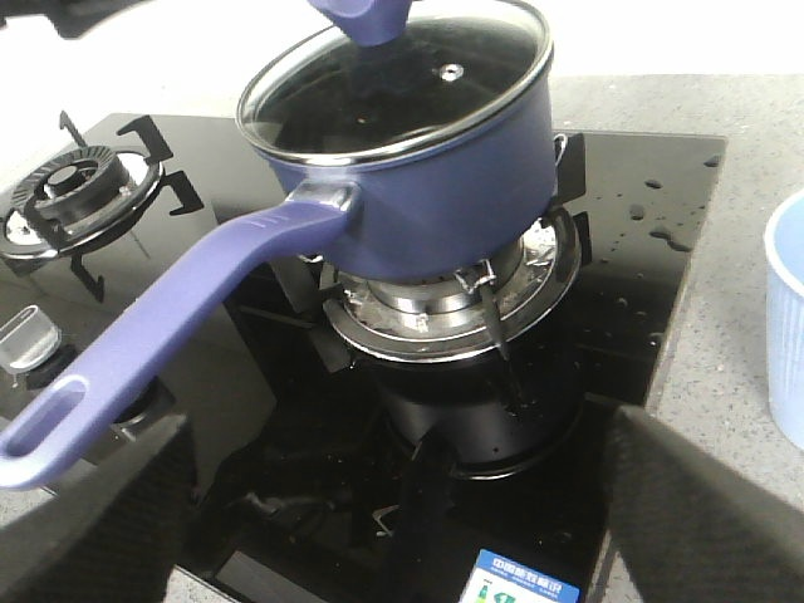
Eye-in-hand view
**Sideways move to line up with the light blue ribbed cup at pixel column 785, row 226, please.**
Right by 0.154 metres

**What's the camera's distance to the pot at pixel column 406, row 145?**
0.269 metres

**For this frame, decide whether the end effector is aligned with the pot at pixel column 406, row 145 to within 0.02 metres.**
No

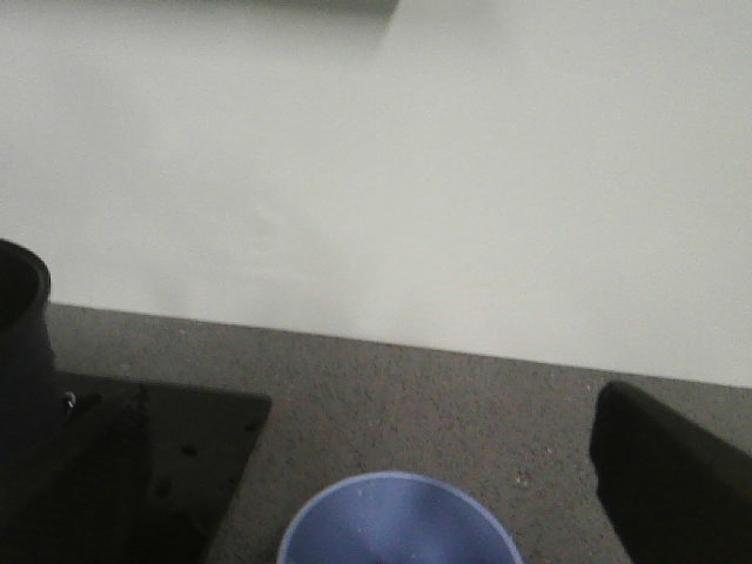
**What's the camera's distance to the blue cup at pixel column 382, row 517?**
0.246 metres

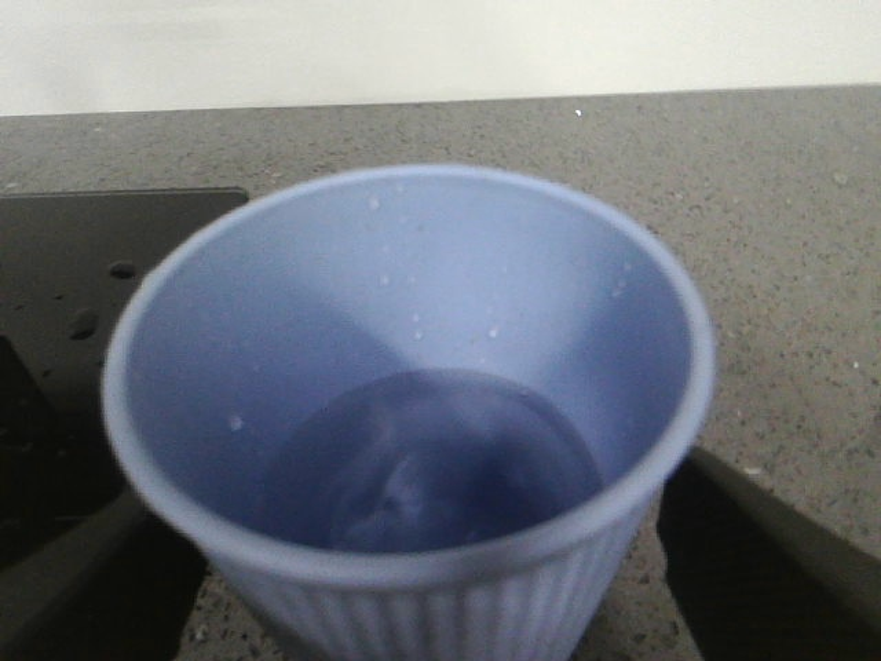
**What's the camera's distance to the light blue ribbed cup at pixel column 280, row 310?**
0.129 metres

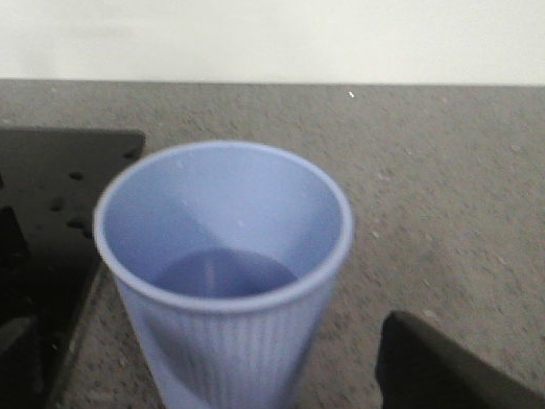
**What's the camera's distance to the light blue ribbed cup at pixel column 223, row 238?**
0.220 metres

